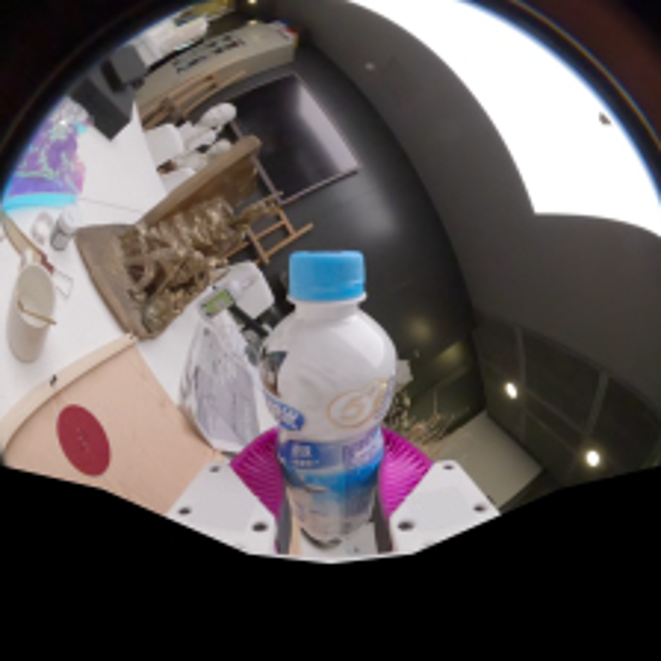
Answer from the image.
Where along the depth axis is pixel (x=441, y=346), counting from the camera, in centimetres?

301

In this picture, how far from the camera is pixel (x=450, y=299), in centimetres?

285

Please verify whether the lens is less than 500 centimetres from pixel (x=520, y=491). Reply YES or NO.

YES.

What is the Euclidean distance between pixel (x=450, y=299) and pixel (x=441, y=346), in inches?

24

